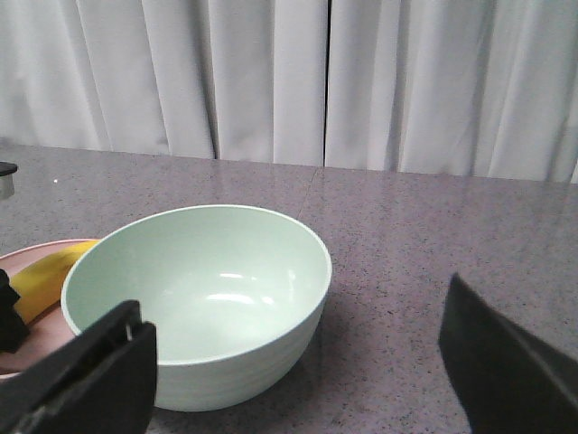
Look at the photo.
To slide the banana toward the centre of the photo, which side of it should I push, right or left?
Left.
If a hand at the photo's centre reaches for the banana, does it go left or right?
Left.
